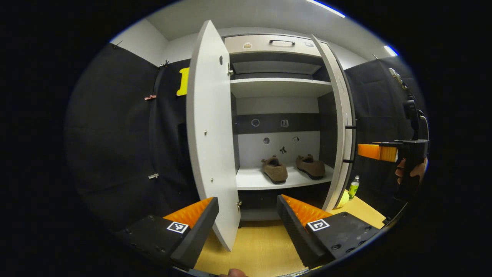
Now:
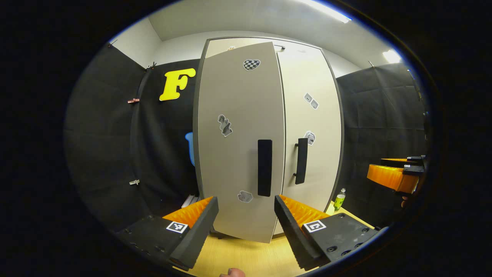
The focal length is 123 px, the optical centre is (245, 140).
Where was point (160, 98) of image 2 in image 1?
[177, 94]
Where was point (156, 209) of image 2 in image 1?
[174, 202]
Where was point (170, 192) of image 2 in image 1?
[188, 186]
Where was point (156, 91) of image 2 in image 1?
[172, 87]
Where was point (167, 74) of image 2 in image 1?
[181, 71]
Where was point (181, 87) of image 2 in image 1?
hidden
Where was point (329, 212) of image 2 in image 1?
[343, 201]
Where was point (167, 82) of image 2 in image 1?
[182, 78]
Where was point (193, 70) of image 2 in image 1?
hidden
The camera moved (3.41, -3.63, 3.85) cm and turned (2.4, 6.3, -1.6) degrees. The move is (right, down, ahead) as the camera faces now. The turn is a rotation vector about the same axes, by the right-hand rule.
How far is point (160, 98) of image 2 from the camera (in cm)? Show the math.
In image 1: (177, 94)
Lens distortion: too large to triangulate
Depth ~ 76.4 cm
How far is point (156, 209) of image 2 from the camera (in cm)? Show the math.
In image 1: (174, 202)
Lens distortion: too large to triangulate
Depth ~ 69.6 cm
